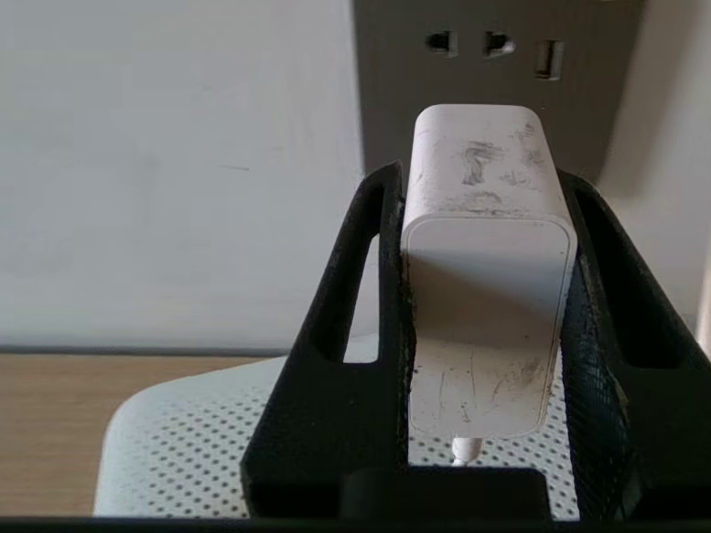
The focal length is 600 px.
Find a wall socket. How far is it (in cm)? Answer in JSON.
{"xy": [499, 58], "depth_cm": 18.8}
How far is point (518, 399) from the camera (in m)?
0.115
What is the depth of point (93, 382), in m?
0.285
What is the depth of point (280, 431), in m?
0.070
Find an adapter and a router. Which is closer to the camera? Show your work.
Adapter: at (488, 241), depth ~ 9.6 cm
Router: at (206, 441), depth ~ 24.8 cm
Comparison: 9.6 < 24.8
Closer to the camera: adapter
